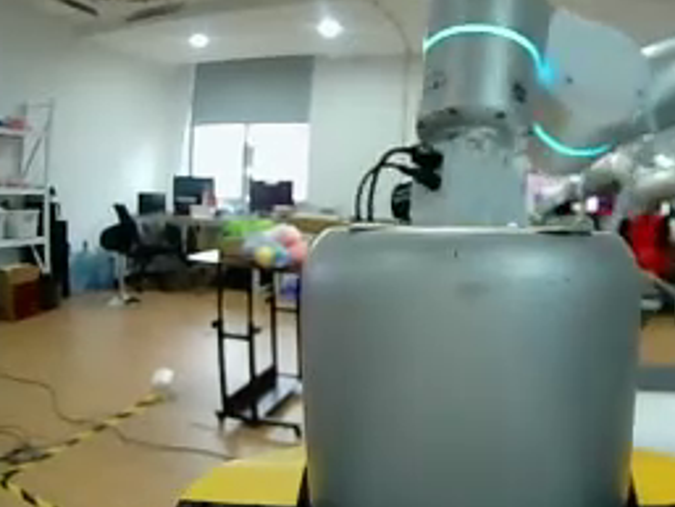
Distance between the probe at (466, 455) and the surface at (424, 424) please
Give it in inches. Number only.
0.3

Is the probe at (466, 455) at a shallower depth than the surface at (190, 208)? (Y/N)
Y

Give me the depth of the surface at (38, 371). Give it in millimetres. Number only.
2846

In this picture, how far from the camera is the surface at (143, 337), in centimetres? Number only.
374.2

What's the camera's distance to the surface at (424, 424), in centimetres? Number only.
7.0

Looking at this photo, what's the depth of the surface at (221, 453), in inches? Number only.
84.3

